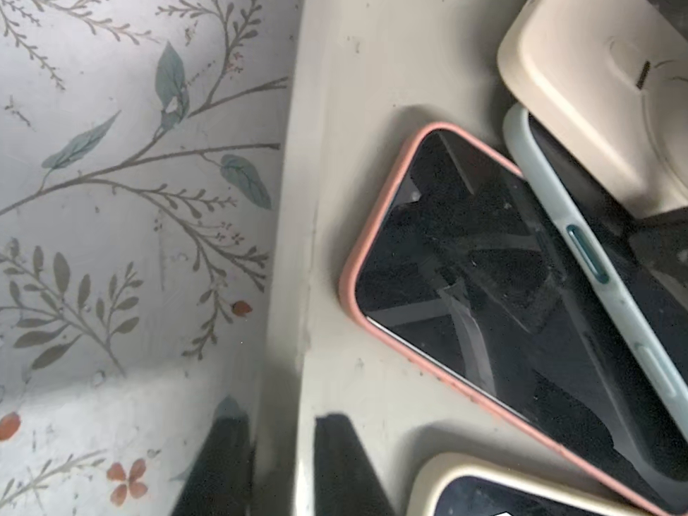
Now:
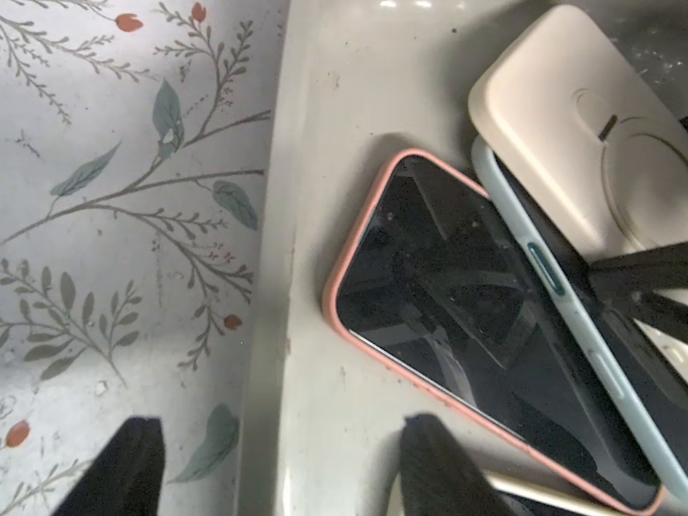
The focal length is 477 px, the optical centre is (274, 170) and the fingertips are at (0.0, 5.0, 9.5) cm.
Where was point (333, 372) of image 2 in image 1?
[350, 364]
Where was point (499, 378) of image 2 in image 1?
[529, 369]
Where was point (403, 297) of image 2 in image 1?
[428, 284]
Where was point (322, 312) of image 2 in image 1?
[340, 299]
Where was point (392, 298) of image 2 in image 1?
[415, 285]
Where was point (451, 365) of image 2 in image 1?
[477, 358]
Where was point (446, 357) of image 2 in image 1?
[472, 350]
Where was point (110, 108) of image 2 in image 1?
[108, 73]
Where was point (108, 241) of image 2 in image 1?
[106, 219]
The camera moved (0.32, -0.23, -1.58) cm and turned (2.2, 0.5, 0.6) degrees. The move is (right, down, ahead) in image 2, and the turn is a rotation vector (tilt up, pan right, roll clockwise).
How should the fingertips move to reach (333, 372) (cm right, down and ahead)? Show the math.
In image 1: (350, 364)
Lens distortion: small
Without the rotation = (350, 364) rotated by (-2.2, -0.5, -0.6) degrees = (349, 385)
Disparity in x = 349 − 333 = 16 px
Pixels from centre = 349 − 274 = 75 px
Depth = (focal length × move right − pixels from centre × move ahead) ÷ disparity = (477 × 0.32 − 75 × (-1.58)) ÷ 16 = (152.64 − (-118.5)) ÷ 16 = 271.14 ÷ 16 = 16.9 cm
Right of the camera ≈ 2.1 cm
Down from the camera ≈ 6.7 cm
Offset = (right, down, depth) − fingertips = (2.1, 6.7, 16.9) − (0.0, 5.0, 9.5) = (2.1, 1.7, 7.4) cm
Would the fingertips close on that exact spot? no
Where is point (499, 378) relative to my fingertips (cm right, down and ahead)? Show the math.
In image 1: (529, 369)
Lens distortion: small
Without the rotation = (529, 369) rotated by (-2.2, -0.5, -0.6) degrees = (530, 387)
Disparity in x = 530 − 499 = 31 px
Pixels from centre = 530 − 274 = 256 px
Depth = (focal length × move right − pixels from centre × move ahead) ÷ disparity = (477 × 0.32 − 256 × (-1.58)) ÷ 31 = (152.64 − (-404.48)) ÷ 31 = 557.12 ÷ 31 = 18.0 cm
Right of the camera ≈ 8.5 cm
Down from the camera ≈ 7.3 cm
Offset = (right, down, depth) − fingertips = (8.5, 7.3, 18.0) − (0.0, 5.0, 9.5) = (8.5, 2.3, 8.5) cm
Would the fingertips close on that exact spot? no
